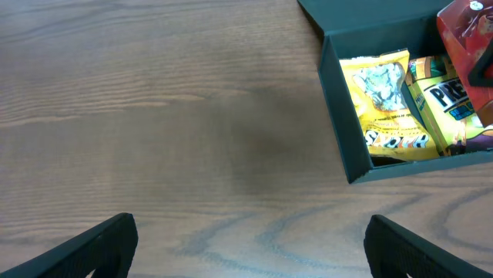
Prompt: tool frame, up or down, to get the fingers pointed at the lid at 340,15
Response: up

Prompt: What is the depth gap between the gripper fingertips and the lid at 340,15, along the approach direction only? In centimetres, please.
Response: 31.5 centimetres

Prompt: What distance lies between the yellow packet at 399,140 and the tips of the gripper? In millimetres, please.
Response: 280 millimetres

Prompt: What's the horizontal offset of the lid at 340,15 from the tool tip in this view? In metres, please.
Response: 0.127 metres right

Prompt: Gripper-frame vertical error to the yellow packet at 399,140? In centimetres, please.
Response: 6.2 centimetres down

